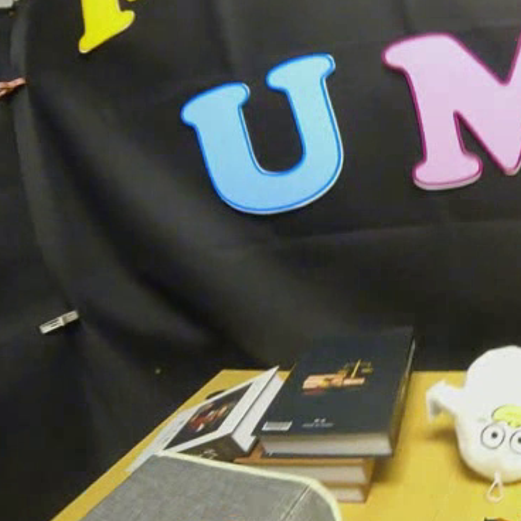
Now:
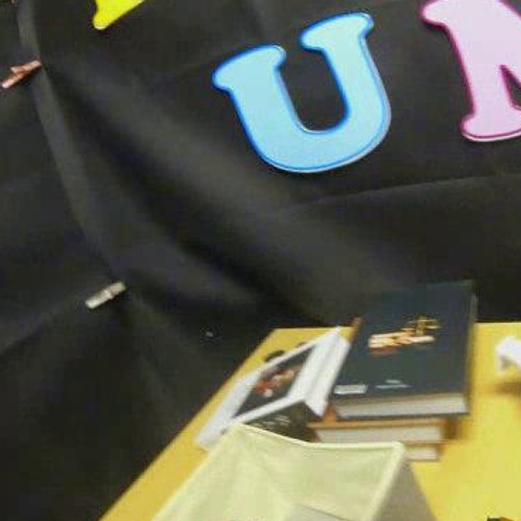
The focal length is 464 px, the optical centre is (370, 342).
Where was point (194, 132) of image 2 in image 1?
[159, 164]
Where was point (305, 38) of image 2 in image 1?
[270, 78]
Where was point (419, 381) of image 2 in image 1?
[346, 421]
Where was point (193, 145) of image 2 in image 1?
[156, 177]
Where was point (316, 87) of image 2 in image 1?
[276, 127]
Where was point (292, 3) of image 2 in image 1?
[263, 40]
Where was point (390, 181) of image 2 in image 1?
[338, 227]
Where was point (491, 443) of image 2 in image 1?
[417, 488]
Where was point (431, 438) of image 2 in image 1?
[356, 478]
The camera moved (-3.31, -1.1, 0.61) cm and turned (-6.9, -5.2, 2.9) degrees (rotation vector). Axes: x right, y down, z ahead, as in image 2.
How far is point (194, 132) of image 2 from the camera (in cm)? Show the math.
Match in image 1: (159, 164)
Lens distortion: too large to triangulate
Depth ~ 80.3 cm
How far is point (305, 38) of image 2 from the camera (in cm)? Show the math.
Match in image 1: (270, 78)
Lens distortion: too large to triangulate
Depth ~ 61.9 cm
